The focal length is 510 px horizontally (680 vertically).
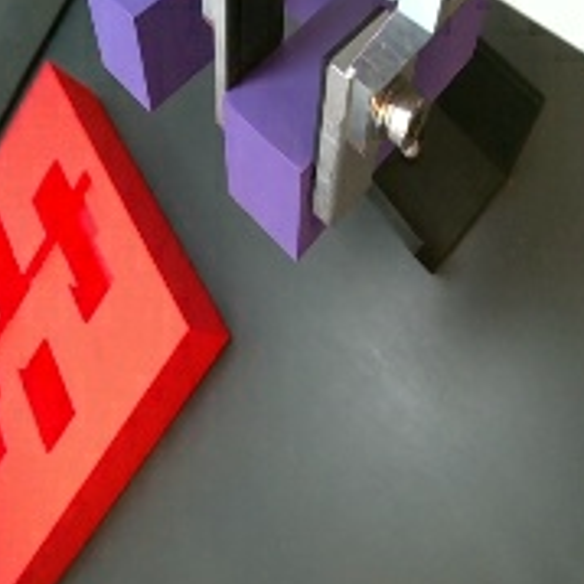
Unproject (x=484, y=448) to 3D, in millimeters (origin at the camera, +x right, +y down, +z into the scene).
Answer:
(103, 63, 287)

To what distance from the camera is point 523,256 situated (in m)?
0.287

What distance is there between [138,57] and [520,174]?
217mm

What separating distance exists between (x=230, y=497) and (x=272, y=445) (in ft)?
0.137

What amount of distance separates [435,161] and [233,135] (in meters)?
0.186

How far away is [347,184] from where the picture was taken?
13.7cm

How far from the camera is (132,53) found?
6.92 inches

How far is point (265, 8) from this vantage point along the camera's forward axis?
0.482ft

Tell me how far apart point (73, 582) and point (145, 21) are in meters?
0.354

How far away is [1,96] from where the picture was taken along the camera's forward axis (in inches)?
19.31

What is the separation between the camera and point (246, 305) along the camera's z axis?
1.177 feet

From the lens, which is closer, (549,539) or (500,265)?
(549,539)

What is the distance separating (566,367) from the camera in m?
0.274

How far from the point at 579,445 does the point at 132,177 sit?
0.321 meters

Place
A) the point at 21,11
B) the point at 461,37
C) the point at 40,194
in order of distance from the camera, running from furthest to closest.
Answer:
the point at 21,11, the point at 40,194, the point at 461,37

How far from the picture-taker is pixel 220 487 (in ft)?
1.156

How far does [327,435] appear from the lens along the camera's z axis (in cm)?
32.4

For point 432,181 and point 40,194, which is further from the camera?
point 40,194

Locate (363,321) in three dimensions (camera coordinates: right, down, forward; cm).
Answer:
(4.4, 1.3, 32.2)

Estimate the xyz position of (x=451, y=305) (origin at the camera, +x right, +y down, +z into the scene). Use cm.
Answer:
(9.1, 0.5, 30.1)

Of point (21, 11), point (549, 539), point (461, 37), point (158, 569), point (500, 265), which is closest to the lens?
point (461, 37)

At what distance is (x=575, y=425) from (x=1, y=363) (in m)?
0.398

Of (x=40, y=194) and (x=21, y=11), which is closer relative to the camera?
(x=40, y=194)
